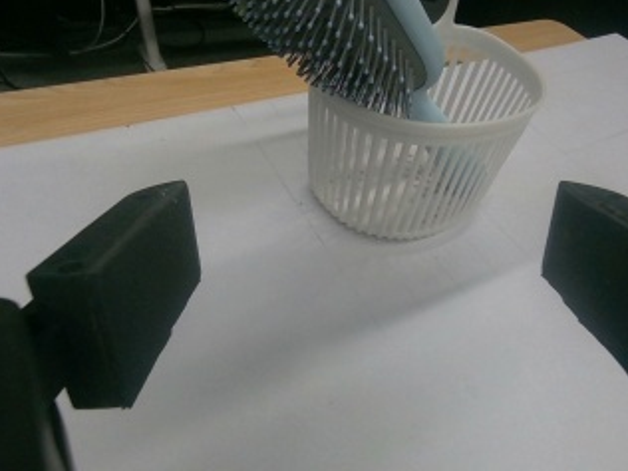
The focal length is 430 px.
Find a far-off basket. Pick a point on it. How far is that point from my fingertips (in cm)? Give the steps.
Where the fingertips would meet: at (369, 214), depth ≈ 10.8 cm
Far-off basket: at (400, 171), depth ≈ 22.7 cm
Ahead = object depth - fingertip depth = 22.7 - 10.8 = 11.9 cm
Right of the fingertips ≈ 2.2 cm
Down from the fingertips ≈ -2.7 cm
Distance = √(ahead² + right² + down²) = √(11.9² + 2.2² + (-2.7)²) = 12.4 cm
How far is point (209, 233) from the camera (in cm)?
26.1
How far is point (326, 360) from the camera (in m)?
0.220
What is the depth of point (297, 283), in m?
0.247
